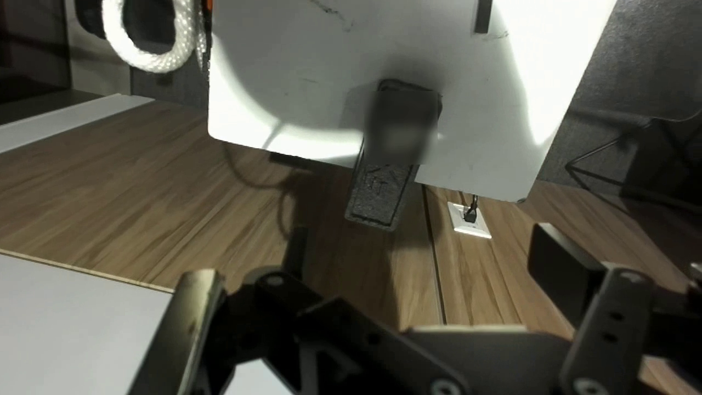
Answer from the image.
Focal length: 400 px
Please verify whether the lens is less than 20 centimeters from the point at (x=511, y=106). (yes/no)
No.

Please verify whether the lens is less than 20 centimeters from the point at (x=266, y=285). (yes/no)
Yes.

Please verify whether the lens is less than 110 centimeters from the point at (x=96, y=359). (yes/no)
Yes.

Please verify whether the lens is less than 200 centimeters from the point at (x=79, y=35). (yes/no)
Yes.

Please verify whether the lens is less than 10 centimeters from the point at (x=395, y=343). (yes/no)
Yes.

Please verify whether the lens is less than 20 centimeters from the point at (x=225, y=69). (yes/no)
No.

